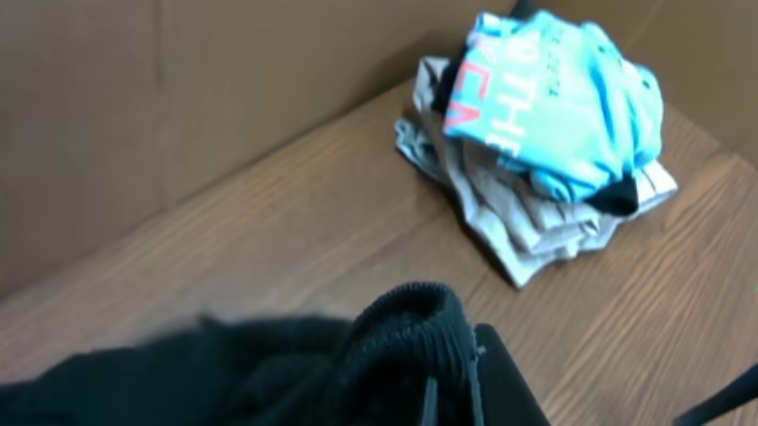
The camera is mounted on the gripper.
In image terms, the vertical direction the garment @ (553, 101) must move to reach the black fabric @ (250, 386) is down.
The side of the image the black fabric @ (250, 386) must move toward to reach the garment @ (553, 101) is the right.
